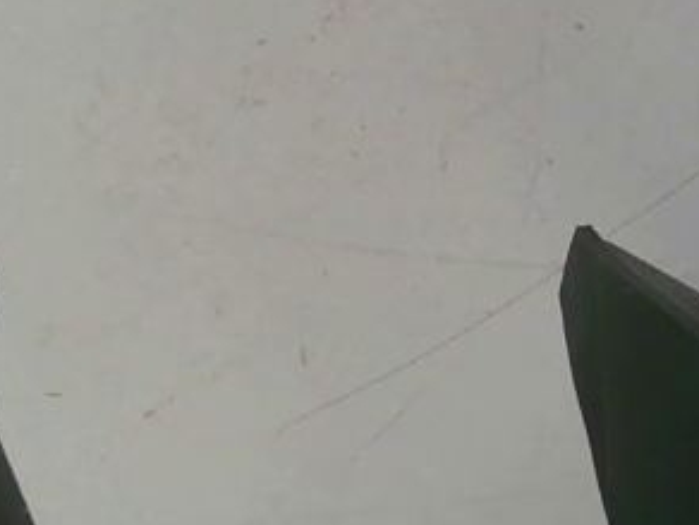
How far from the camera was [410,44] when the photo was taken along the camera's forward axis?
0.392 meters

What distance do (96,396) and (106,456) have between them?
0.071ft

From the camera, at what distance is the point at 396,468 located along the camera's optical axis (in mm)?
364

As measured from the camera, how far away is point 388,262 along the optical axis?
377mm

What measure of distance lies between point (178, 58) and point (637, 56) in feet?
0.576

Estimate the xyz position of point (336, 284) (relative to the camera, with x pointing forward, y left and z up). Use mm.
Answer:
(379, 5, -7)

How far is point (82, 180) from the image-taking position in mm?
399

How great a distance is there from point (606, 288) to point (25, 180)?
0.317 m

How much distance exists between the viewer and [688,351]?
0.108 m

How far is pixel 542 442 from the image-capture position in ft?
1.180

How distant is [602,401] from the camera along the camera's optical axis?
0.444 feet

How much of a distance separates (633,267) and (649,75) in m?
0.267

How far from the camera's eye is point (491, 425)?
1.190 feet

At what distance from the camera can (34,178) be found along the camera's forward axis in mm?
403

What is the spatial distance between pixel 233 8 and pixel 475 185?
0.120 meters

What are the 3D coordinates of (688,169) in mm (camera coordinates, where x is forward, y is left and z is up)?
(369, -118, 34)

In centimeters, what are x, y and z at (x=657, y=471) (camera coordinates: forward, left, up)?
(11.7, -3.3, -2.2)

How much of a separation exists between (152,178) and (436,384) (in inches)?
5.22
